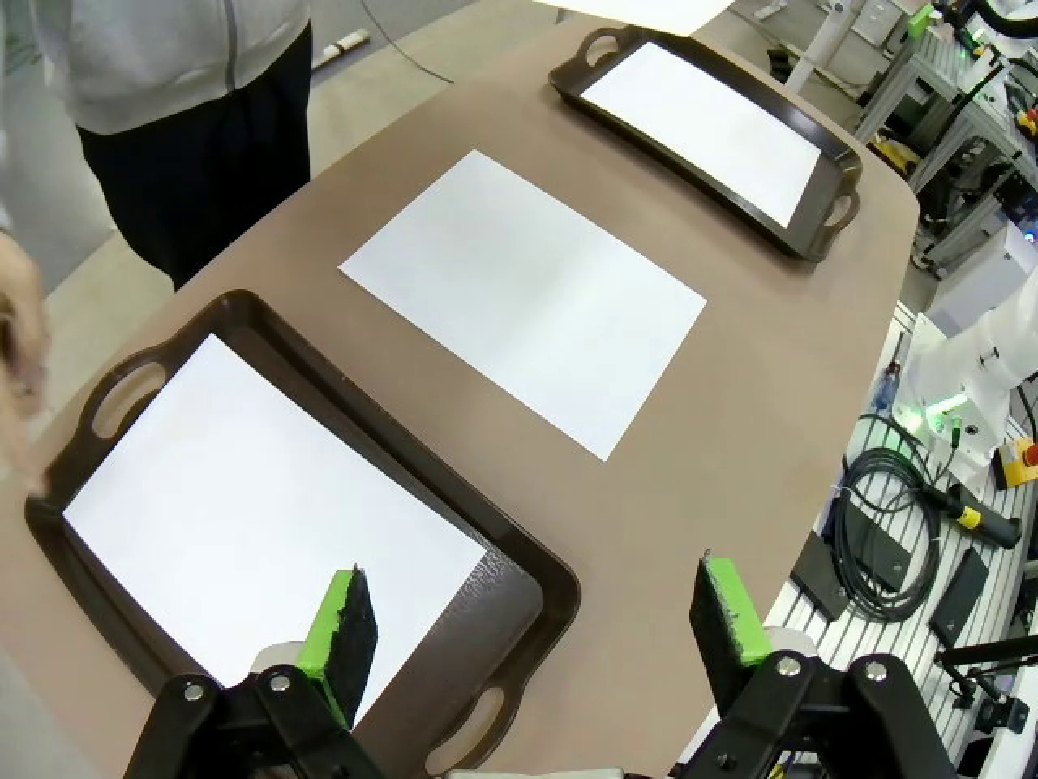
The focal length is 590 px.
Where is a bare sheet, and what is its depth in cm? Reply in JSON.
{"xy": [529, 299], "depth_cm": 53.8}
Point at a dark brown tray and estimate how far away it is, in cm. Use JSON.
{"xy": [511, 594], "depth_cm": 43.0}
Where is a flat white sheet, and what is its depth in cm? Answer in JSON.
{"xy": [260, 518], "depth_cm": 41.8}
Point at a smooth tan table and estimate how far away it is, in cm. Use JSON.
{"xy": [732, 440], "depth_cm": 51.8}
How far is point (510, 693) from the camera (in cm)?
38.5
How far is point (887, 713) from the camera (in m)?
0.073
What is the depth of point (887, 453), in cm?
70.4
